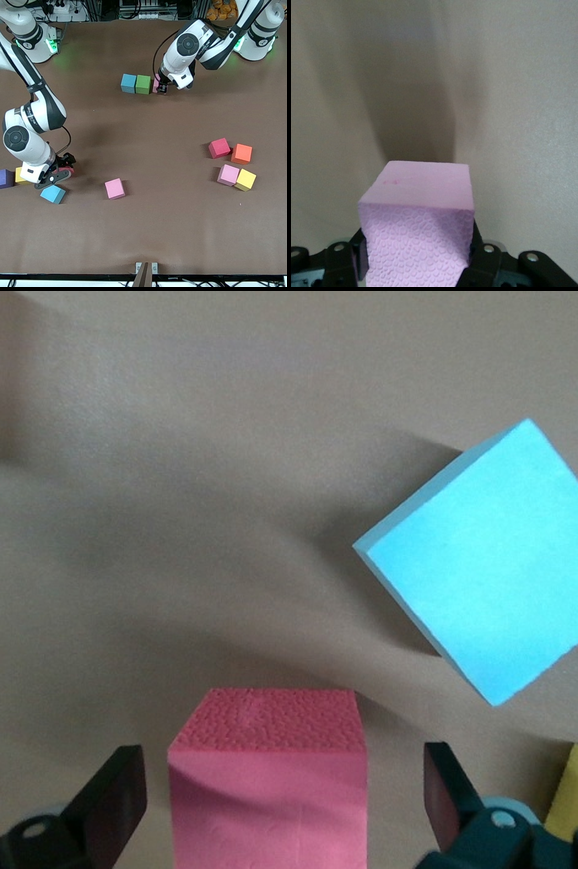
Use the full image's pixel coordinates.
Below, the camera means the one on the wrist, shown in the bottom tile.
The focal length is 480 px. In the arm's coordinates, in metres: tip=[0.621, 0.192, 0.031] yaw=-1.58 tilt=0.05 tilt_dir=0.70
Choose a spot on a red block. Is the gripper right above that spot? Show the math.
Red block: pixel (266, 780)
Where the gripper would land: (285, 750)
Error right in the picture ≈ -0.004 m
Error up in the picture ≈ 0.003 m
Picture right, in the arm's axes = (cos(yaw), sin(yaw)) = (cos(-1.58), sin(-1.58)) = (-0.009, -1.000)
Picture up, in the arm's axes = (-sin(yaw), cos(yaw)) = (1.000, -0.009)
Move = error right × picture right + error up × picture up = -0.004 × (-0.009, -1.000) + 0.003 × (1.000, -0.009) = (0.003, 0.004) m
Target = tip + move = (0.621, 0.192) + (0.003, 0.004) = (0.624, 0.196) m
Distance to move = √(0.003² + 0.004²) = 0.005 m
Lined up (within 0.02 m)? 0.005 < 0.02, so yes
